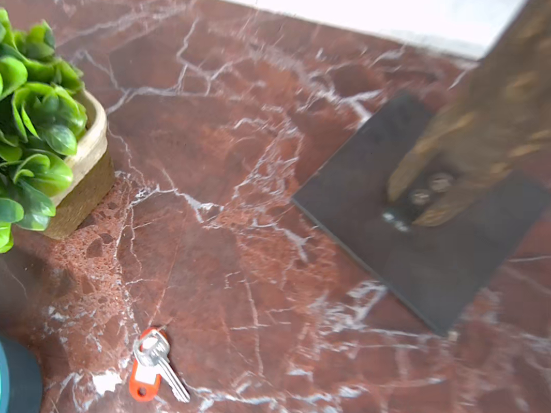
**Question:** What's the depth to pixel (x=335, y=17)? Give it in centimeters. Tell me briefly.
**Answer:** Maybe 39.3 centimeters.

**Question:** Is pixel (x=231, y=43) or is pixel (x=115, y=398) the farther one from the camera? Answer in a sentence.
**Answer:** Pixel (x=231, y=43) sits farther back.

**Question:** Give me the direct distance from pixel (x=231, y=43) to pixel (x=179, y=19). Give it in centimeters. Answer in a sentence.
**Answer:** I get 6.5 centimeters.

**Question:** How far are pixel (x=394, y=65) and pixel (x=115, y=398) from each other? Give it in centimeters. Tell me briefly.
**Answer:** 36.2 centimeters or so.

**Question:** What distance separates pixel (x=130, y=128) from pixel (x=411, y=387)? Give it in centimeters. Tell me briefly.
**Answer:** About 30.0 centimeters apart.

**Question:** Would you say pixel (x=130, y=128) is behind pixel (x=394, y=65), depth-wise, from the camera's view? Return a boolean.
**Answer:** False

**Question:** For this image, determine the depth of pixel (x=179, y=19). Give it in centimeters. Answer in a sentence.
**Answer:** It's 37.1 centimeters away.

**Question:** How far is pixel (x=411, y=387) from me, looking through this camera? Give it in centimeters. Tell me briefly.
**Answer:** About 25.9 centimeters.

